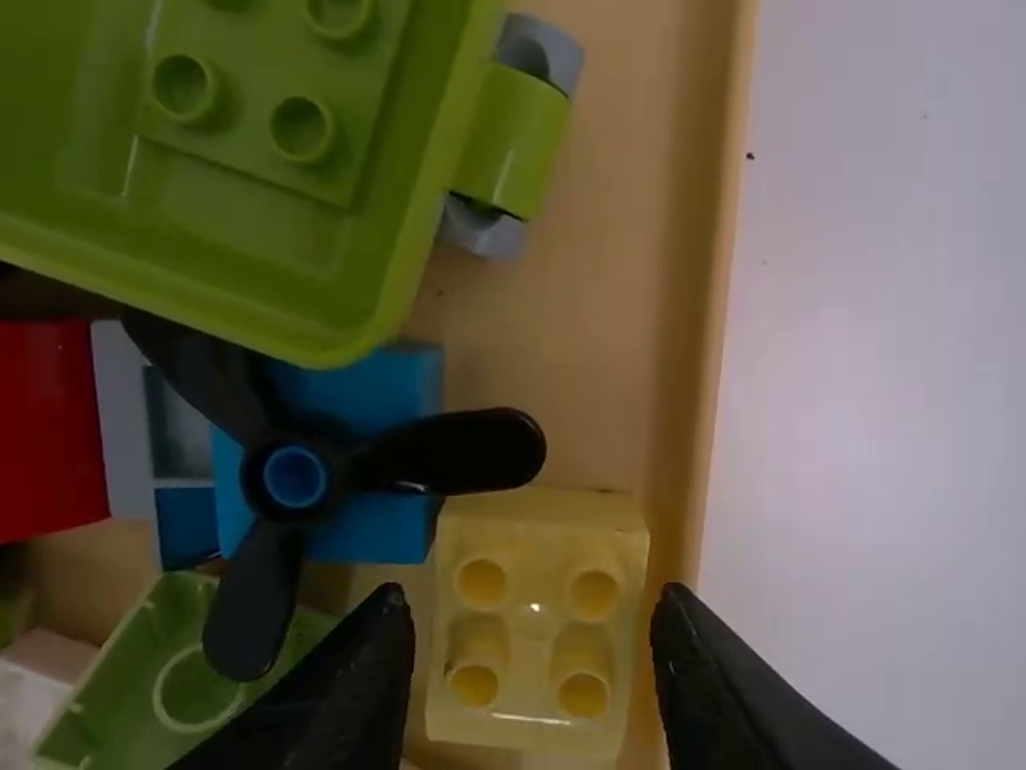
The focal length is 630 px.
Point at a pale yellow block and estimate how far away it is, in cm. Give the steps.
Location: (536, 644)
Edge pixels: (432, 605), (637, 631)
Span in pixels = sqrt((637 - 432)^2 + (631 - 605)^2) = 207 px
Real span ≈ 3.1 cm
Depth = focal length * real span / span in pixels = 630 * 3.1 / 207 = 9.4 cm
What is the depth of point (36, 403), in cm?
9.0
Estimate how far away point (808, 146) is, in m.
0.10
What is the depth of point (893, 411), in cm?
10.8
